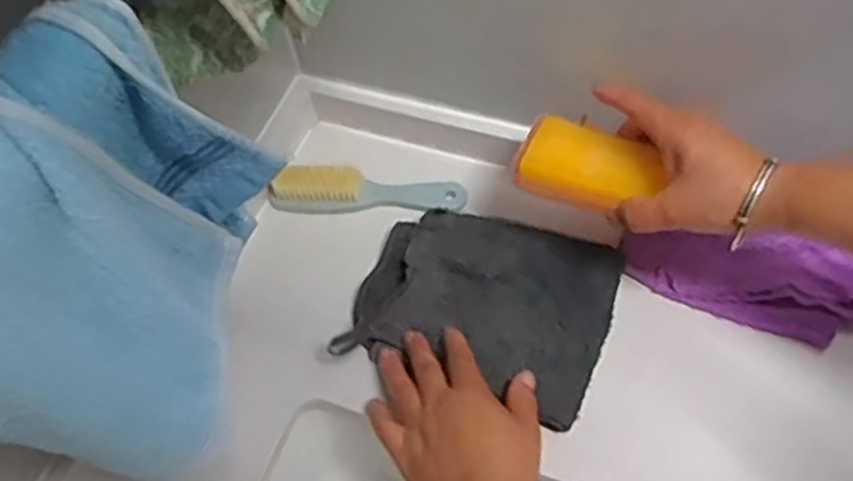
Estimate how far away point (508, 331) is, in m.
0.602
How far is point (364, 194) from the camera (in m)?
0.653
